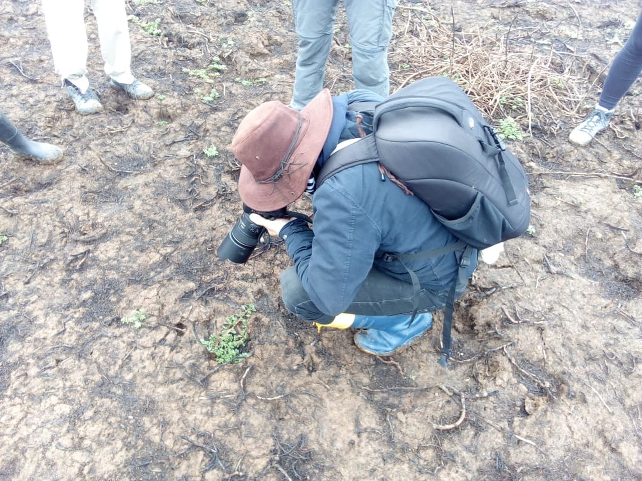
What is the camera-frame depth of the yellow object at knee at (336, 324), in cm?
218.8
